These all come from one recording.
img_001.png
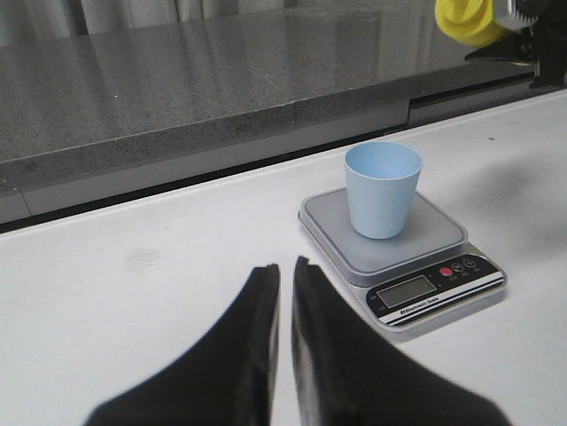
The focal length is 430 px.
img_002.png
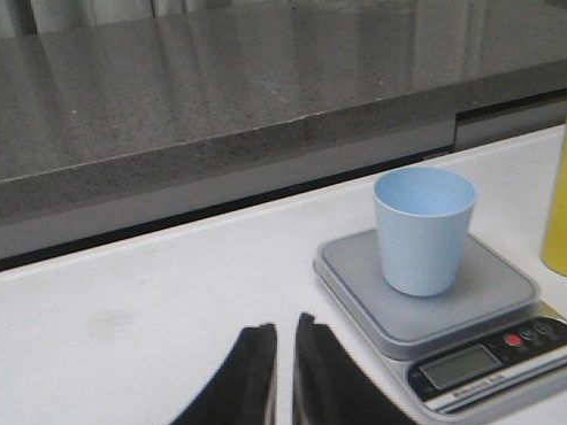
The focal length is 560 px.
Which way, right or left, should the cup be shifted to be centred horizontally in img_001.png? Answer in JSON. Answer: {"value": "left"}
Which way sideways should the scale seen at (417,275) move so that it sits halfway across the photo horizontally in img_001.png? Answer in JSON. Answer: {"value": "left"}
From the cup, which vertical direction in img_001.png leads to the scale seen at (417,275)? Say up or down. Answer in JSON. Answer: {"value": "down"}
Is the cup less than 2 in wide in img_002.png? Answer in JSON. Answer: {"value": false}
